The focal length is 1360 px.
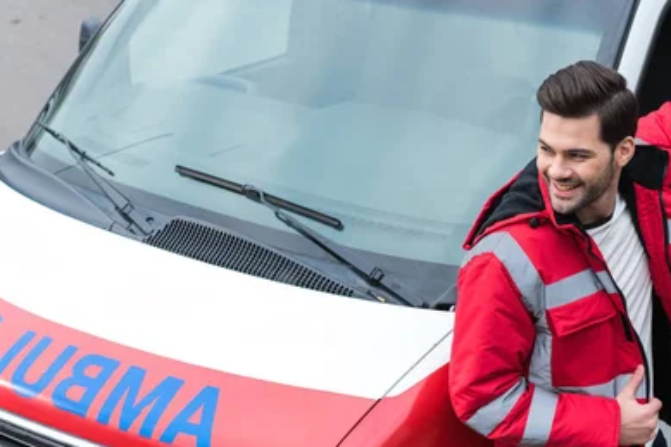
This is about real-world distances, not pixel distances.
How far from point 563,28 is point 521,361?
1.07 meters

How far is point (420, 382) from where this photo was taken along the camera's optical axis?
3021 mm

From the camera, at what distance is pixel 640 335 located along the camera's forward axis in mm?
3170

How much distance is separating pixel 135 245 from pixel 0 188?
652 millimetres

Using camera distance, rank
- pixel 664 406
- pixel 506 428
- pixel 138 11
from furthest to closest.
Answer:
pixel 138 11 > pixel 664 406 > pixel 506 428

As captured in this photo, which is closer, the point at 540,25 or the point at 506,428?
the point at 506,428

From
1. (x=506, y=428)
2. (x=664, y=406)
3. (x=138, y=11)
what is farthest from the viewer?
(x=138, y=11)

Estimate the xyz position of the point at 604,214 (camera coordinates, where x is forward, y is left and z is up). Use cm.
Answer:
(306, -61, 2)

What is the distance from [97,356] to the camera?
125 inches

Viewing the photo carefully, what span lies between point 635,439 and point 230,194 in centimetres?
128

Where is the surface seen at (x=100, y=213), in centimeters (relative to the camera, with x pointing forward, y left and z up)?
(373, 63, 3)

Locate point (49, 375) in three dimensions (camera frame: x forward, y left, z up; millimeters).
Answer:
(3181, 662, -351)

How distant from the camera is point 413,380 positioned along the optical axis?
9.91 feet

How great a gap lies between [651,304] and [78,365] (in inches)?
53.5

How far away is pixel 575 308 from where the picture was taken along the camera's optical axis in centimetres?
295

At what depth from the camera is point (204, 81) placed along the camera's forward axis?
4.05 meters

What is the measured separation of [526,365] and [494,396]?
0.59 feet

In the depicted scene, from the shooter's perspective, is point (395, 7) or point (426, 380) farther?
point (395, 7)

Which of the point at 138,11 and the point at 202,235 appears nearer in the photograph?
the point at 202,235

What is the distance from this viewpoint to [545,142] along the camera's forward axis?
9.64ft

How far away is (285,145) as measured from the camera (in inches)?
146

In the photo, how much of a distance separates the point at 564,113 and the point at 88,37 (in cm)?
222

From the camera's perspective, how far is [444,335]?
124 inches
